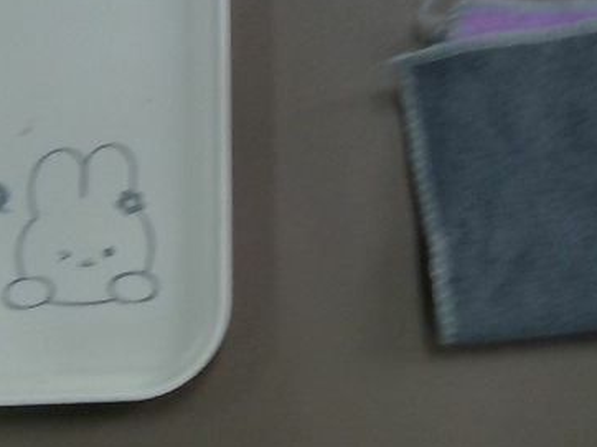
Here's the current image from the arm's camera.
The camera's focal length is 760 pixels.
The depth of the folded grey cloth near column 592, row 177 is 27.7 cm.
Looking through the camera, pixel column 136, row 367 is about 28.0 cm away.
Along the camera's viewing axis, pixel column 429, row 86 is 29.3 cm out.
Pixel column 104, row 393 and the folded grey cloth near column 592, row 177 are 19.2 cm apart.
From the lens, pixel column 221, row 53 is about 30.1 cm away.
